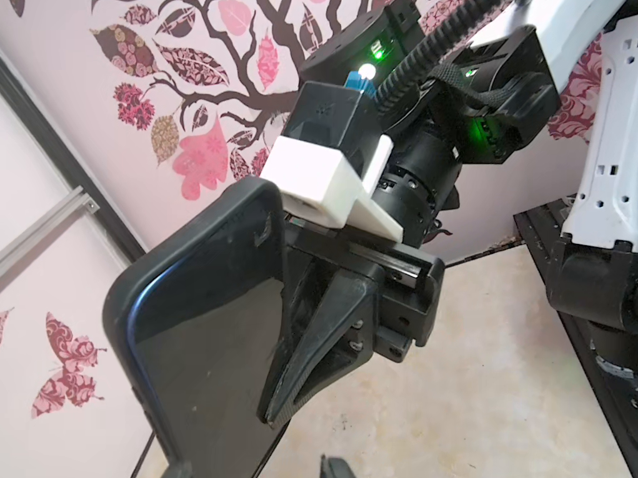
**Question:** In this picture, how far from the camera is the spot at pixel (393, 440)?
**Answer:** The camera is 55.0 cm from the spot at pixel (393, 440).

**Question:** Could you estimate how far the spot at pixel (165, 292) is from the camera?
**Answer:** Maybe 10.9 cm.

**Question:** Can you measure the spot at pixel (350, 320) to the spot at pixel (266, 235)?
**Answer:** Around 7.8 cm.

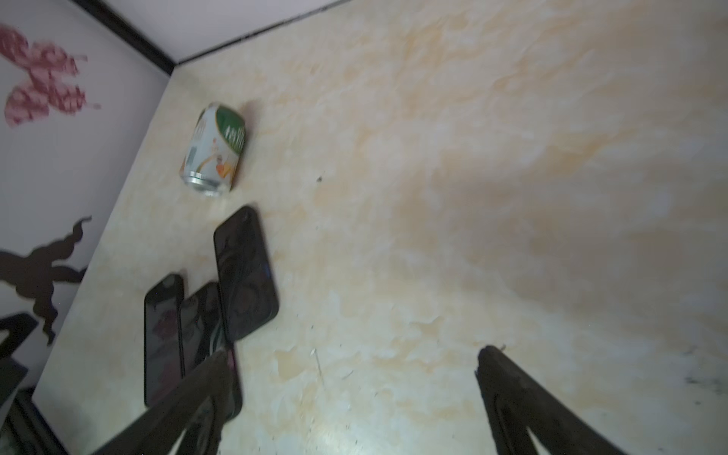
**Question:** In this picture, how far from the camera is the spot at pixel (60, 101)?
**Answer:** The camera is 52.8 cm from the spot at pixel (60, 101).

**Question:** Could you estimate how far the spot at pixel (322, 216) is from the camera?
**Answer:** Maybe 29.8 cm.

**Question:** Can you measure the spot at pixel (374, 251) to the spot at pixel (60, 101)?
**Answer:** Around 73.2 cm.

